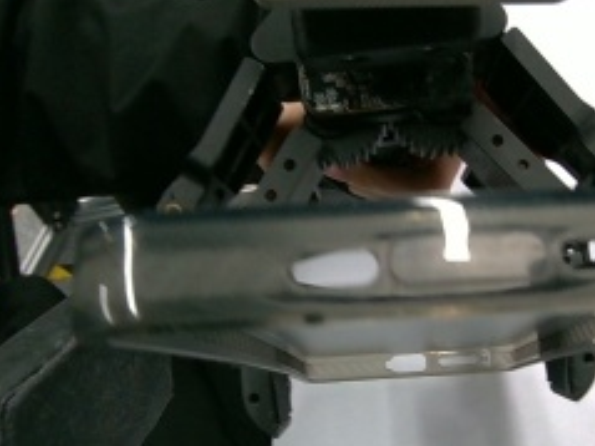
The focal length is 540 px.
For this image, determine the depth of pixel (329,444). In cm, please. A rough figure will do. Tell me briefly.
Pixel (329,444) sits 22 centimeters from the camera.
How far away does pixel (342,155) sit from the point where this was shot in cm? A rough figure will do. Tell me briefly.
In camera coordinates, pixel (342,155) has a depth of 15 centimeters.
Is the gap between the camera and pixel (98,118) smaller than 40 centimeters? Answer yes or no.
Yes
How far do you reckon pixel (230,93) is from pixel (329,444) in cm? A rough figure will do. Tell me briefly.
As the crow flies, pixel (230,93) to pixel (329,444) is 14 centimeters.
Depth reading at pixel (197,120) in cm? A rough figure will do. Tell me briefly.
The range from the camera to pixel (197,120) is 26 centimeters.
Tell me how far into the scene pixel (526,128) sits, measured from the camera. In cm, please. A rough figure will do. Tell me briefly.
The estimated depth of pixel (526,128) from the camera is 16 centimeters.
